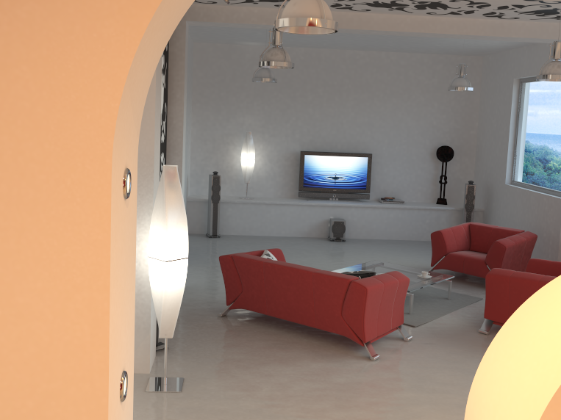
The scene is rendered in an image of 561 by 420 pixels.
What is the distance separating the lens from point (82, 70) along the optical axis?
6.07 ft

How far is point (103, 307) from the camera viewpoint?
1954 millimetres

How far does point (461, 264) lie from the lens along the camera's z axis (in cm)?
902

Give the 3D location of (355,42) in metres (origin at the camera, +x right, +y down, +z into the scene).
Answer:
(1.28, -2.86, 11.06)

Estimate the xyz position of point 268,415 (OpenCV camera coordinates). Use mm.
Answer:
(-92, 1516, 4846)

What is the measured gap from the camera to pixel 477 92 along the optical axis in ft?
41.0

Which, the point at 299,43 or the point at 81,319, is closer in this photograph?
the point at 81,319

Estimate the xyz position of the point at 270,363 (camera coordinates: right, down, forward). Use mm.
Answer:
(-92, 1371, 5853)

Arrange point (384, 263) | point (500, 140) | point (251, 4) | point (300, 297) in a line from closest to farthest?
point (300, 297), point (251, 4), point (384, 263), point (500, 140)

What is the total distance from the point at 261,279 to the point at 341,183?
19.6 feet

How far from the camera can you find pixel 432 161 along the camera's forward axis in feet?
41.5

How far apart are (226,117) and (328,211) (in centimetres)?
261

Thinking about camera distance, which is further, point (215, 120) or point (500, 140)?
point (215, 120)

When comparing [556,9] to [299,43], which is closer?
[556,9]

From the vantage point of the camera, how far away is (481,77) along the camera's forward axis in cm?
1246

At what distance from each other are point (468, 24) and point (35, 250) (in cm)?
727

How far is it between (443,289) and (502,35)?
11.0ft

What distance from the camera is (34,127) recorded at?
186cm

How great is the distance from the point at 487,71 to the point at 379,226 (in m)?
3.55

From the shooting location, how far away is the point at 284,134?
12378 mm

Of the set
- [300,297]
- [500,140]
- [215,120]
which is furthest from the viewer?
[215,120]

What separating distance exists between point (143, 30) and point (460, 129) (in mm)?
11463

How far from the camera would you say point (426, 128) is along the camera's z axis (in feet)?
41.1
